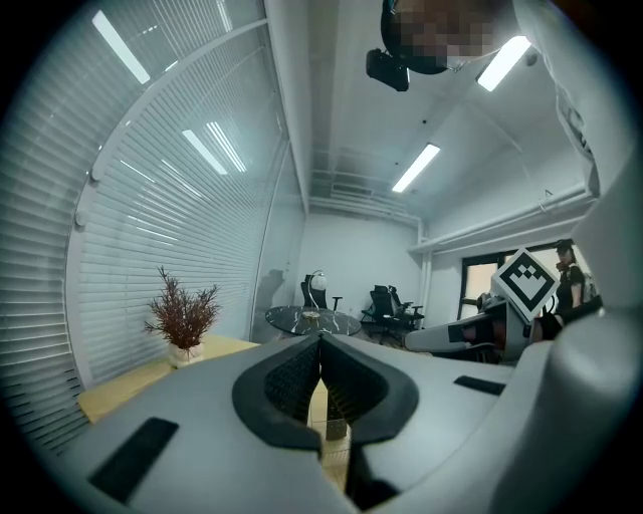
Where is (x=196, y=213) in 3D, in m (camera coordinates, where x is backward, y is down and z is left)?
(-0.488, -0.175, 0.484)

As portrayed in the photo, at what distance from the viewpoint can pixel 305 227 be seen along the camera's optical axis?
140.27 inches

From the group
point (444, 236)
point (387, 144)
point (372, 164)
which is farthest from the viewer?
point (372, 164)

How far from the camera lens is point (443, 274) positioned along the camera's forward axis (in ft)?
9.447

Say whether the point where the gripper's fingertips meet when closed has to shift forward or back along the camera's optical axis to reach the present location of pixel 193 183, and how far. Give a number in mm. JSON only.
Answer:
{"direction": "forward", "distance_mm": 326}

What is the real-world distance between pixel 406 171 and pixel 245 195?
2.408m

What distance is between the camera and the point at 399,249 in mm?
3635

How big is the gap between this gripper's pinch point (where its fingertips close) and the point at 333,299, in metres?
3.369

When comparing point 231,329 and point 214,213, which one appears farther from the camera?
point 231,329

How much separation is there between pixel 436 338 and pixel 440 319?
3.834 metres

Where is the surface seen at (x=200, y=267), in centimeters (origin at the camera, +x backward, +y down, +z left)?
(-55.2, 4.2, 51.0)

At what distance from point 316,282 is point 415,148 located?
289.6cm

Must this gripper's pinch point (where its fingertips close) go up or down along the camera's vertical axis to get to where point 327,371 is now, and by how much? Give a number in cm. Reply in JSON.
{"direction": "down", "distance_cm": 2.4}

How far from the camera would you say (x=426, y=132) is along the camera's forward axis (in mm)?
1702

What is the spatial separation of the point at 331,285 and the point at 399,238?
2163 mm

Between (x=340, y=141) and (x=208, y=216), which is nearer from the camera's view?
(x=208, y=216)

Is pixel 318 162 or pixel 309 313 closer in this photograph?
pixel 309 313

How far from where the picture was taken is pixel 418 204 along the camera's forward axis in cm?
346.7

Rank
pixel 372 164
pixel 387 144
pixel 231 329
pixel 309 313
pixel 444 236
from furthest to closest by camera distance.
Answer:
pixel 372 164 > pixel 444 236 > pixel 387 144 > pixel 309 313 > pixel 231 329

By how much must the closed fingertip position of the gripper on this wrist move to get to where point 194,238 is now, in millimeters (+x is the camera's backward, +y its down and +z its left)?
(-390, -130, 504)

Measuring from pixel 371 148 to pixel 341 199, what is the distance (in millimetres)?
1260

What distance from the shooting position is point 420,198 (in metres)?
3.304

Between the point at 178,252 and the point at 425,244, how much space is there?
3.761 meters

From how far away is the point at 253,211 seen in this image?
980mm

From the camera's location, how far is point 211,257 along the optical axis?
62.2 centimetres

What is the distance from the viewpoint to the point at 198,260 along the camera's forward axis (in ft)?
1.765

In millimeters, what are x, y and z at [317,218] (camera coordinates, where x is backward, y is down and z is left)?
(-3632, -964, 47)
